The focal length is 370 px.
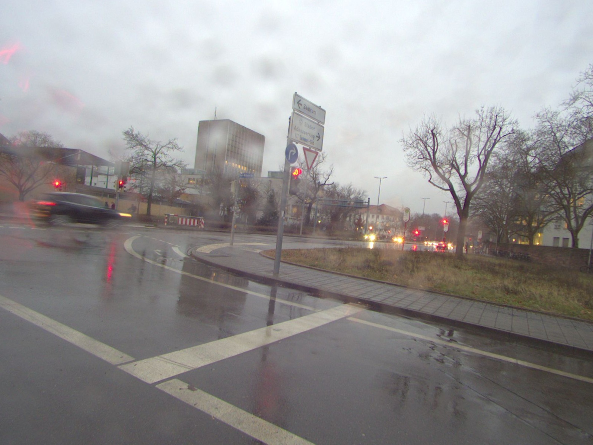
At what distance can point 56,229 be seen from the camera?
15746 millimetres

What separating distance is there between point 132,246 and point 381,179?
64264 mm

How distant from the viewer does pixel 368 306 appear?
8.43 m

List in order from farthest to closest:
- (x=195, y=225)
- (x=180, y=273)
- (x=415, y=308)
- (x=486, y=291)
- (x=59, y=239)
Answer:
1. (x=195, y=225)
2. (x=59, y=239)
3. (x=486, y=291)
4. (x=180, y=273)
5. (x=415, y=308)

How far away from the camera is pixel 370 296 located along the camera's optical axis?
912 centimetres

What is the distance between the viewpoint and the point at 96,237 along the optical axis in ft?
49.6

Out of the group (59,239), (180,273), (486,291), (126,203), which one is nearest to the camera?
(180,273)

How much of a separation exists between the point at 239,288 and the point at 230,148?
4.43m

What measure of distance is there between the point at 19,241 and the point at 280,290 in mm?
8614

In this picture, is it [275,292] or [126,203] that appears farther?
[126,203]

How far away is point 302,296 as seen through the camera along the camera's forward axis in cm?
859

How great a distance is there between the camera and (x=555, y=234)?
6444 cm

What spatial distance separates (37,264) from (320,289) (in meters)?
6.54

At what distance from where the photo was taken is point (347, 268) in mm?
13387

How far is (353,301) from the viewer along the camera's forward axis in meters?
8.81

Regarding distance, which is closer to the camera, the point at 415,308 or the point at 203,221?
the point at 415,308

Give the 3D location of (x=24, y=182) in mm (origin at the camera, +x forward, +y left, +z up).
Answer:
(47758, 35726, 5065)

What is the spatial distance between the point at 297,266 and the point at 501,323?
6.91 meters

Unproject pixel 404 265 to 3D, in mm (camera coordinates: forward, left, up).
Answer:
(14668, -4342, -1660)

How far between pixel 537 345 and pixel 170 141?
181ft

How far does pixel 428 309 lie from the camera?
8405 mm

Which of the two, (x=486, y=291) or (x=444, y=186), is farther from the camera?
(x=444, y=186)

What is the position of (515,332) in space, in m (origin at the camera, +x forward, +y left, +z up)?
(7.15, -4.28, -2.08)
